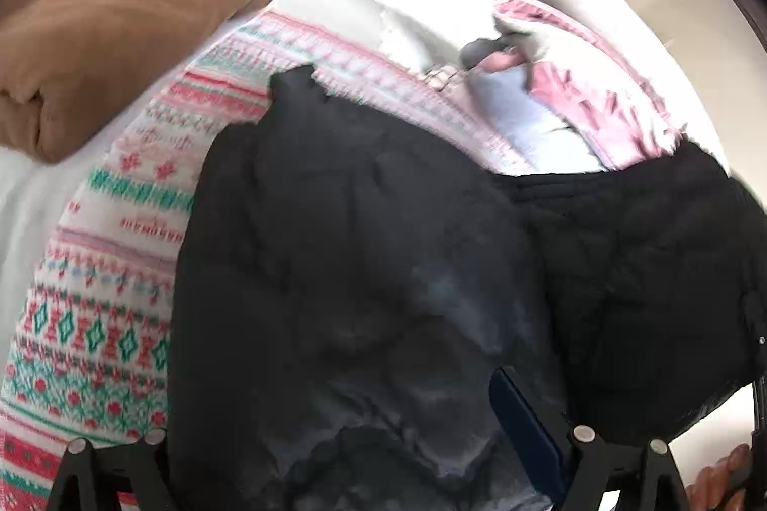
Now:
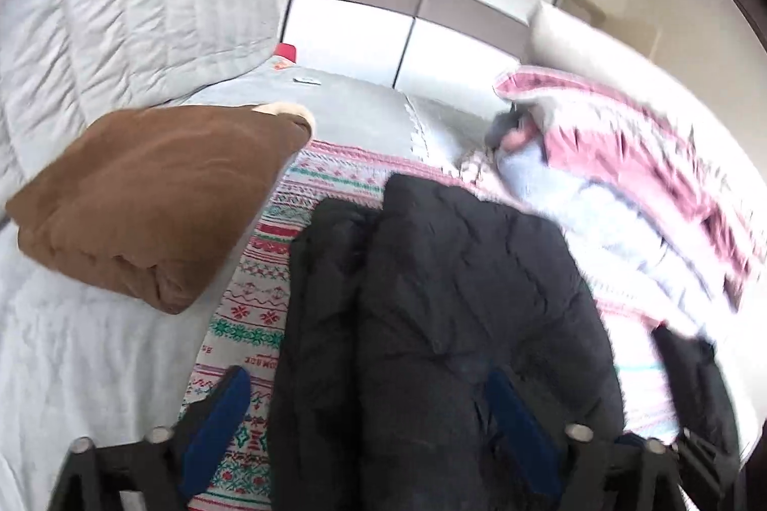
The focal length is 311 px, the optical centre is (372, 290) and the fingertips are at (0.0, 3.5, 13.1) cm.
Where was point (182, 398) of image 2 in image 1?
[31, 276]
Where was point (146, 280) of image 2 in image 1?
[28, 119]
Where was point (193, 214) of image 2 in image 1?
[105, 34]
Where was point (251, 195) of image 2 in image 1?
[181, 35]
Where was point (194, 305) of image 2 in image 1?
[77, 154]
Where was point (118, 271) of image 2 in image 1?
[1, 114]
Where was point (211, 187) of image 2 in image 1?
[137, 13]
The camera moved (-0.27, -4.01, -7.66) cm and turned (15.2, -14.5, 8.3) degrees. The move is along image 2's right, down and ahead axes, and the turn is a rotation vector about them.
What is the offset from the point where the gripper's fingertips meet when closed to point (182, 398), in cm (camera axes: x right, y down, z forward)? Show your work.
Match in image 1: (31, 276)
Lens distortion: too large to triangulate
Estimated depth ≈ 20.5 cm
Right of the camera ≈ -15.2 cm
Down from the camera ≈ 8.7 cm
From the fingertips = (right, down, depth) − fingertips = (-15.2, 8.7, 20.5) − (0.0, 3.5, 13.1) = (-15.2, 5.2, 7.4) cm
Would the fingertips close on that exact spot? no
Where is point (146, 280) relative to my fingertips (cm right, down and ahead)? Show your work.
Match in image 1: (28, 119)
Lens distortion: too large to triangulate
Estimated depth ≈ 22.8 cm
Right of the camera ≈ -20.4 cm
Down from the camera ≈ -0.9 cm
From the fingertips = (right, down, depth) − fingertips = (-20.4, -0.9, 22.8) − (0.0, 3.5, 13.1) = (-20.4, -4.4, 9.7) cm
Would the fingertips close on that exact spot? no
